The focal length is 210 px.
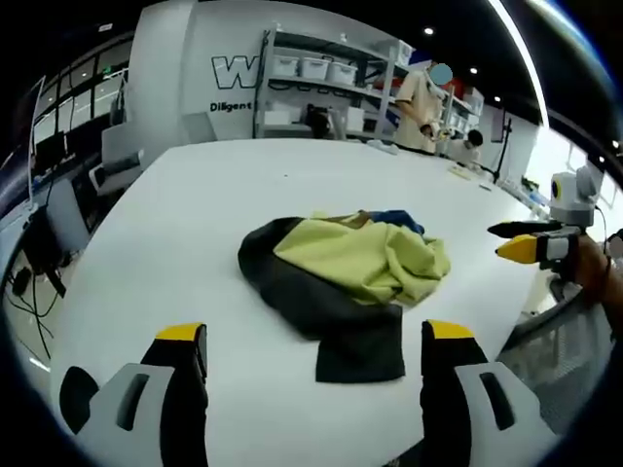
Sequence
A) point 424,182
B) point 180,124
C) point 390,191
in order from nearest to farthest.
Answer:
point 390,191, point 424,182, point 180,124

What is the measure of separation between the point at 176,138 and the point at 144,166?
0.500 metres

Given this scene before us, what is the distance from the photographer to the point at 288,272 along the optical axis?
22.6 cm

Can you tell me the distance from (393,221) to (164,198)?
1.622 ft

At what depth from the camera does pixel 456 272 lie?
0.295m

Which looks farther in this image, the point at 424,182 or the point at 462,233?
the point at 424,182

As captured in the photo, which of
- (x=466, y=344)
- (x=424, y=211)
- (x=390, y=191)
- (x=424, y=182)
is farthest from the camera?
(x=424, y=182)

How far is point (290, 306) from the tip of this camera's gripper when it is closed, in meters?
0.081

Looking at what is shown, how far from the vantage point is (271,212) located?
1.231 feet

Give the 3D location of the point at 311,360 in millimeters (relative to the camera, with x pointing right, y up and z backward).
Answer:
(-5, -121, -169)

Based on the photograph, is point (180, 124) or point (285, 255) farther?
point (180, 124)

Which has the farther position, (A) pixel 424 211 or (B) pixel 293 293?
(A) pixel 424 211

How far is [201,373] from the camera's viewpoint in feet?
0.206

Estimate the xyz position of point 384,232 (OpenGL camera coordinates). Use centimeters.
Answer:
(10.3, 0.2, -29.7)

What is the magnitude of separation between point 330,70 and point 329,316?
240.9 cm

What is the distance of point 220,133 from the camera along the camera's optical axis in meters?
2.148

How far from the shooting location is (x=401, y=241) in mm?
263

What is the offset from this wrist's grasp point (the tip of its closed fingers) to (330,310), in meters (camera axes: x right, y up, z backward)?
(0.017, -0.026, -0.069)

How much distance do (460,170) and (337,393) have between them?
1.511m

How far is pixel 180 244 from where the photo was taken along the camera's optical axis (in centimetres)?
27.0

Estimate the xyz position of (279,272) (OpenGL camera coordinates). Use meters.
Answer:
(-0.041, -0.045, -0.226)

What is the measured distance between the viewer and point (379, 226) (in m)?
0.310

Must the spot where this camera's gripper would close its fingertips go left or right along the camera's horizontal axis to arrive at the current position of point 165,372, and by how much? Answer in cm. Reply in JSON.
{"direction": "left", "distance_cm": 5.5}

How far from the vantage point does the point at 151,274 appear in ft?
0.692

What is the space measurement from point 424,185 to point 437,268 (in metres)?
0.534

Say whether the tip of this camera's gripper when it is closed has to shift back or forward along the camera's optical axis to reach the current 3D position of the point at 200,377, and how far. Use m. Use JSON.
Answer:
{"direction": "back", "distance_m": 0.065}

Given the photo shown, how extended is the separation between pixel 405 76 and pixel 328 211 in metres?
3.123
